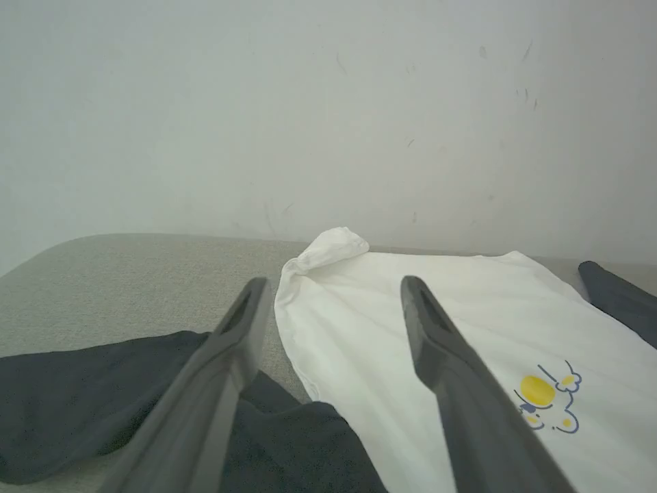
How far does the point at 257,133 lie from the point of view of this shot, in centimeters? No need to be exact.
approximately 55 cm
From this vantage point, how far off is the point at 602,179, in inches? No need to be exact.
approximately 21 in
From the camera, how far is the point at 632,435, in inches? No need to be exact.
approximately 8 in
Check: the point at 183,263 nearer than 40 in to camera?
yes
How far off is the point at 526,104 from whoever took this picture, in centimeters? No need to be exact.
approximately 49 cm
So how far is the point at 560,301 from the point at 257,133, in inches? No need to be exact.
approximately 19 in
